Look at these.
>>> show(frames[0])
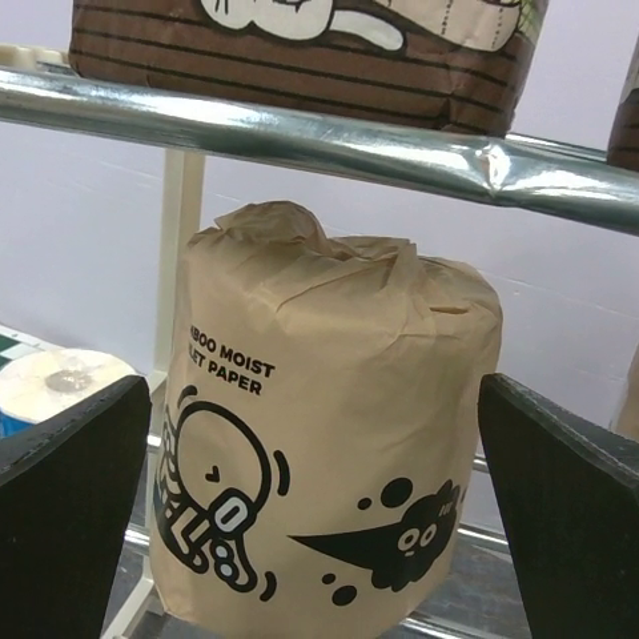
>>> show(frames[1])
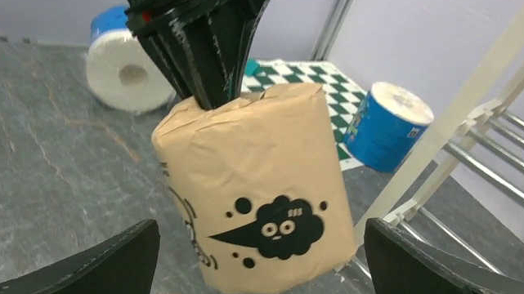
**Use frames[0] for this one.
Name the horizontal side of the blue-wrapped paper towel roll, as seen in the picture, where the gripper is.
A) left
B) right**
B

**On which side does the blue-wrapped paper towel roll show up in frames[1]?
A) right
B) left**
A

